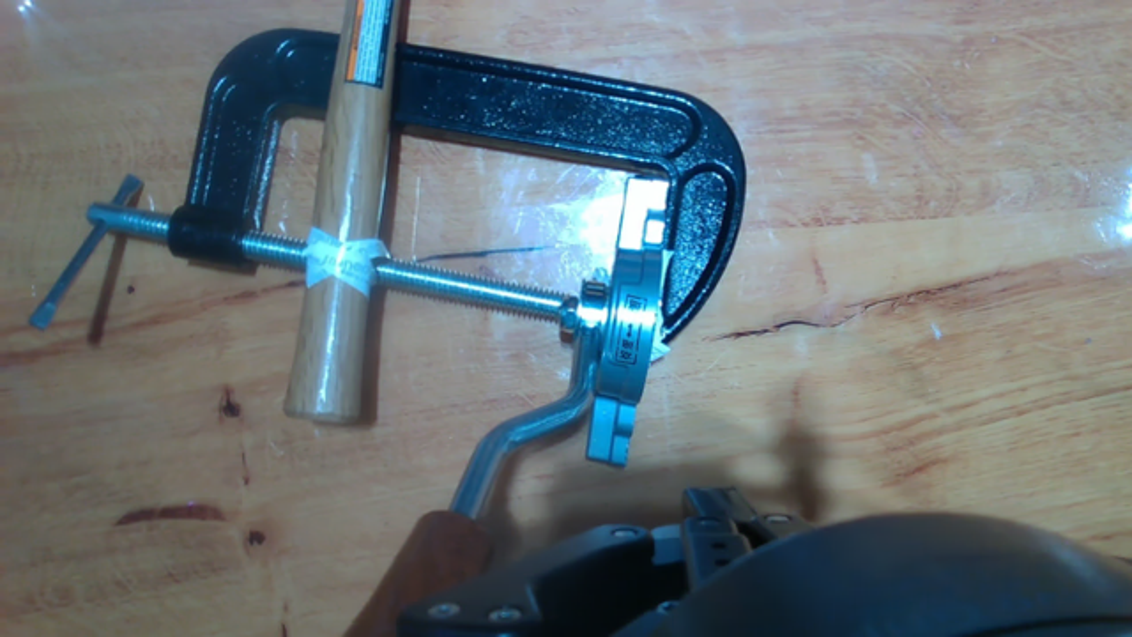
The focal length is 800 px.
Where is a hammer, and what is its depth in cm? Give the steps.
Position in the image: (324, 390)
Opposite edges: (316, 205), (381, 214)
Apparent span = sqrt((381 - 316)^2 + (214 - 205)^2) = 66 px
Physical span: about 3.2 cm
Depth = focal length * physical span / apparent span = 800 * 3.2 / 66 = 38.8 cm
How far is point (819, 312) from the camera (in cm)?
44.0
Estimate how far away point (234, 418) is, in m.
0.448
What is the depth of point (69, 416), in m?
0.449
